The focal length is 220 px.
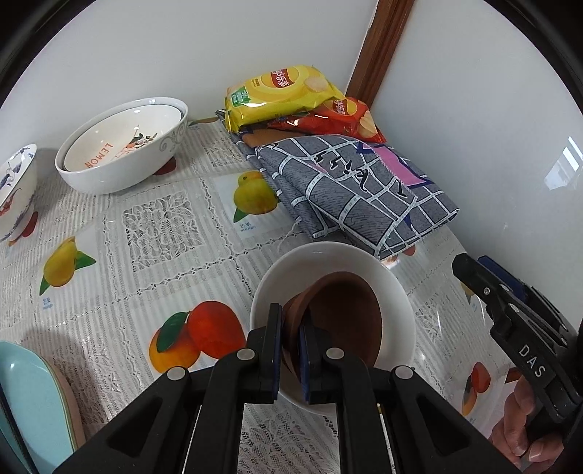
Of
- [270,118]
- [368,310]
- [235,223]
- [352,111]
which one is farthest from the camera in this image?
[352,111]

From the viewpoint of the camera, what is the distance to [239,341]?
0.551 feet

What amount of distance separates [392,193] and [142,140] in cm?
37.7

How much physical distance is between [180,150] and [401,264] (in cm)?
33.9

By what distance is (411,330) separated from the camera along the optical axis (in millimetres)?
142

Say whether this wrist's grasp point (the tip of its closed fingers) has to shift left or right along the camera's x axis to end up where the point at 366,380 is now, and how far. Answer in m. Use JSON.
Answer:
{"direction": "right", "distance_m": 0.026}

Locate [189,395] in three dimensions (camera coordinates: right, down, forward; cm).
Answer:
(-3.4, 4.8, 6.0)

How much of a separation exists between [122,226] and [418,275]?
347 millimetres

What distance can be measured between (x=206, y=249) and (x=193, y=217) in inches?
1.72

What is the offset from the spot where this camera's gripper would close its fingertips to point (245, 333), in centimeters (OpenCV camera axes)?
(-3.4, 3.0, 4.2)

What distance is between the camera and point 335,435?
138 millimetres

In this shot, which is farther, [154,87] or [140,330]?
[154,87]

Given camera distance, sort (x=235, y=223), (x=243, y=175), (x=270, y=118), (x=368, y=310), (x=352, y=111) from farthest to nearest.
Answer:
(x=352, y=111), (x=270, y=118), (x=243, y=175), (x=235, y=223), (x=368, y=310)

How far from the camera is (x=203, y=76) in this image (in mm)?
279

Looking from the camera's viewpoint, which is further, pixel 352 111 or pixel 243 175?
pixel 352 111

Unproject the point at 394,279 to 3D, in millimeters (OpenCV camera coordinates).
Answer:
(84, 20, 161)

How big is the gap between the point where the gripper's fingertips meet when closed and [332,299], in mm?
28

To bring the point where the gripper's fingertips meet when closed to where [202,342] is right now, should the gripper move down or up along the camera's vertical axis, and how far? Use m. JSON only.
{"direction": "down", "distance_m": 0.036}

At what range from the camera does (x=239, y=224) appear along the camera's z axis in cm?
22.8

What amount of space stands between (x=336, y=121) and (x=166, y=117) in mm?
267

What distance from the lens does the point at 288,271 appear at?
0.152 m

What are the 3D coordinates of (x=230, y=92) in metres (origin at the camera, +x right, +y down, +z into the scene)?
(-0.091, -0.257, 0.282)

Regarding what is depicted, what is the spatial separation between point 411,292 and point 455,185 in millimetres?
330

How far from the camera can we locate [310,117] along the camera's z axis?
316 mm

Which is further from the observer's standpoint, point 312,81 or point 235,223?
point 312,81

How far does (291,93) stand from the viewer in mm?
268

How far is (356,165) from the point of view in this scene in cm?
27.2
